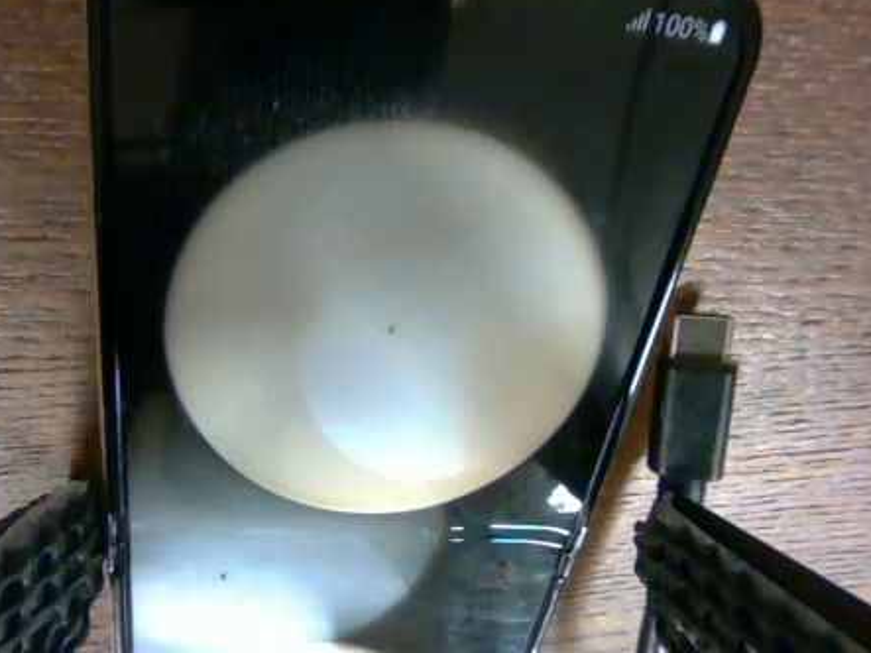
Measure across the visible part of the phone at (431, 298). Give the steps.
Physical size ≈ 7.5 cm
Opposite edges: (101, 298), (669, 298)
Apparent size = 669 − 101 = 568 px
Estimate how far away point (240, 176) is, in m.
0.072
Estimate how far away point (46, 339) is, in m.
0.084
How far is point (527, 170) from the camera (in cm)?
7.5
